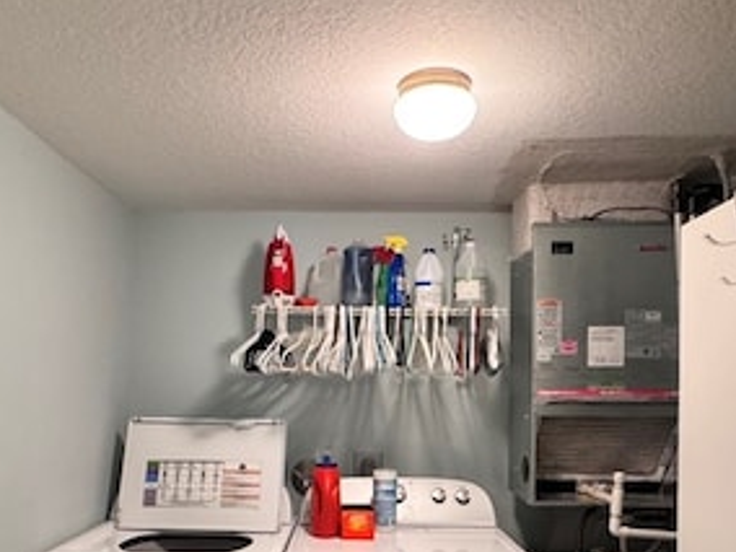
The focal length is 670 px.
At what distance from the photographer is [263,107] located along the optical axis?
6.26 ft

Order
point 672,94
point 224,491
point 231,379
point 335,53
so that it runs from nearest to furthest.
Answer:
1. point 335,53
2. point 672,94
3. point 224,491
4. point 231,379

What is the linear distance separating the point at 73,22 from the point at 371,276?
146 cm

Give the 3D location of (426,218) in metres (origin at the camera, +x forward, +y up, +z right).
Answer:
(2.97, 0.21, 0.23)

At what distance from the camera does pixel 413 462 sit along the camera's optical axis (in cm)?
276

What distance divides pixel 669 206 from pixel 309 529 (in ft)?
5.81

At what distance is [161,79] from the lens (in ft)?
5.68

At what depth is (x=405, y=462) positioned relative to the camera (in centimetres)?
275

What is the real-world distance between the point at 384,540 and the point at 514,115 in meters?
1.44

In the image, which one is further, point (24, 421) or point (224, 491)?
point (224, 491)

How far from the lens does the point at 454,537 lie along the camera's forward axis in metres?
2.38

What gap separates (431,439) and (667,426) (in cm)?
89

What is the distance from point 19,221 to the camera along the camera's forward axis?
1900 mm

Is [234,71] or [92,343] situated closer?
[234,71]

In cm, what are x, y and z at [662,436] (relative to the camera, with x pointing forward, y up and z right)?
(250, -61, 108)

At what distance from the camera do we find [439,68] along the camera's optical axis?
171 cm

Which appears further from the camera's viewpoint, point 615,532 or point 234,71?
point 615,532

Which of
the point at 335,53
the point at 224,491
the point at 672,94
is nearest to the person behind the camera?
the point at 335,53

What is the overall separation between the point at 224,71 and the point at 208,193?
106cm

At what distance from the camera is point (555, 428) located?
2489 mm

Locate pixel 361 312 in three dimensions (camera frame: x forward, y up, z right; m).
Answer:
(2.63, -0.16, -0.03)

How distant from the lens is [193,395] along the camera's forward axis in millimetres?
2813

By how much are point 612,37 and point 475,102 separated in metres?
0.37
